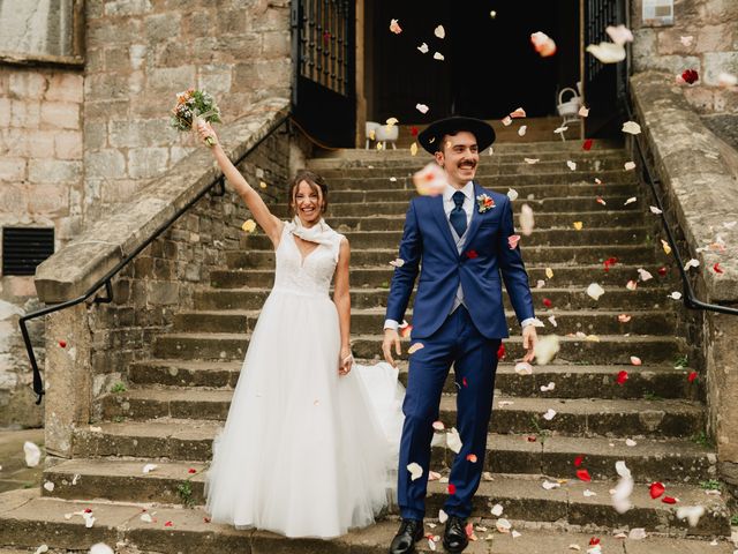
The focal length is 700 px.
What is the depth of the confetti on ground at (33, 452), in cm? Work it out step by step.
Edge pixels: (29, 441), (33, 467)
Real span ~ 15.9 cm
Apparent span = sqrt((33 - 29)**2 + (467 - 441)**2) = 26 px
Depth = focal length * real span / apparent span = 700 * 15.9 / 26 = 428.1 cm
